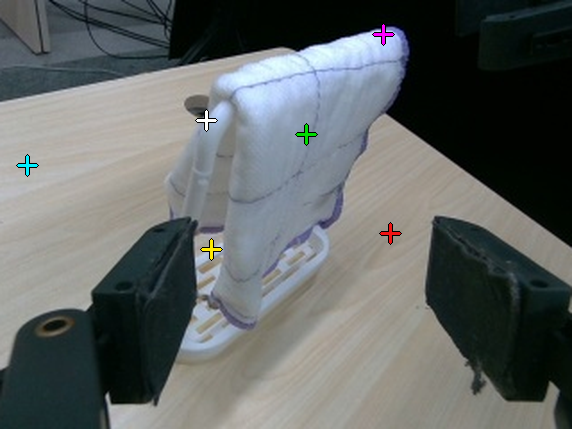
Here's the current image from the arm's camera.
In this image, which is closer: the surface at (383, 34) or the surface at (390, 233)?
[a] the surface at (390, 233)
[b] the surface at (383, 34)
b
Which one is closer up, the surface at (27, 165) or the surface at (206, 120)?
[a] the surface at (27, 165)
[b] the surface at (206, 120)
b
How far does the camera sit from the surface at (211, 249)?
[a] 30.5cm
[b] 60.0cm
a
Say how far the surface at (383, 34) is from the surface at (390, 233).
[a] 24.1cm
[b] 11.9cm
a
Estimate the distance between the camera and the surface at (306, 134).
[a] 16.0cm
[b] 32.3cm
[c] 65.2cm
a
